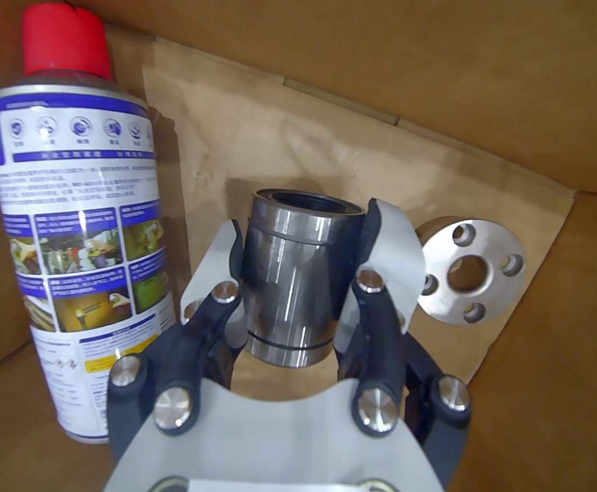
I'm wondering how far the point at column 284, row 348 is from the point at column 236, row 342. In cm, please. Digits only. 2.4
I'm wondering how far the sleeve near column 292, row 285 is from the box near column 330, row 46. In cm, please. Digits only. 8.3
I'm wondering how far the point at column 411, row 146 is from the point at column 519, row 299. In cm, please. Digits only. 11.6
